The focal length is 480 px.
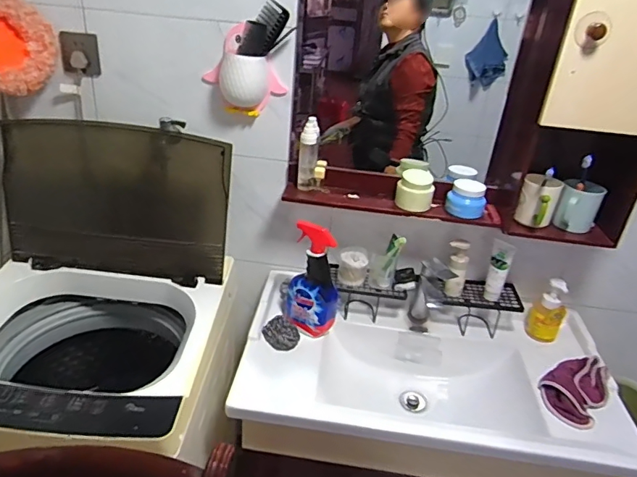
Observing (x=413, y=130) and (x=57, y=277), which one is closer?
(x=57, y=277)

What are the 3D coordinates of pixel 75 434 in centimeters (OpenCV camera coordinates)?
(-40.5, 32.6, 79.7)

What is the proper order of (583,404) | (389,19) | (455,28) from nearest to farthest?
(583,404) < (389,19) < (455,28)

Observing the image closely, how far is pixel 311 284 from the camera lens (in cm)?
111.7

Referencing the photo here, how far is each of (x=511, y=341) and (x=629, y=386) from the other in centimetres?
30.2

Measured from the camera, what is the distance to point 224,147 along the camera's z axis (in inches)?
41.88

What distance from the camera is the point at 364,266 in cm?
120.2

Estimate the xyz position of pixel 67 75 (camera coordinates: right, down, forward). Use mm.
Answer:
(-606, -394, 1154)

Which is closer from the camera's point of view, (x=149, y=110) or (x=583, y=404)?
(x=583, y=404)

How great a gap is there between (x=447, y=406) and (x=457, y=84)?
1976mm

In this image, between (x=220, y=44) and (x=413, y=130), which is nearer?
(x=220, y=44)

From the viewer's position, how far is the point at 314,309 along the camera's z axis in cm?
114.2

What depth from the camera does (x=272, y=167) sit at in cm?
122.6

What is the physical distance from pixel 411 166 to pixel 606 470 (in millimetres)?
729

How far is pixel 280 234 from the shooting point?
1.312m

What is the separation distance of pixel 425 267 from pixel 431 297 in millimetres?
80

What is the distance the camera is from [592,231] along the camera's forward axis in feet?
3.543

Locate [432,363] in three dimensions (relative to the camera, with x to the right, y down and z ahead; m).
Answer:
(0.293, 0.324, 1.257)

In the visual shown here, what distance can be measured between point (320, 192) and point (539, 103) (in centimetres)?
50.2

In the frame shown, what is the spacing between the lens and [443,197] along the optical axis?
1.122 metres

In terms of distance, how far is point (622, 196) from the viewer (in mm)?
1020

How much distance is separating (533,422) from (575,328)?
0.872 feet

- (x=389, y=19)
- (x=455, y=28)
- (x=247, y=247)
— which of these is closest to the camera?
(x=247, y=247)
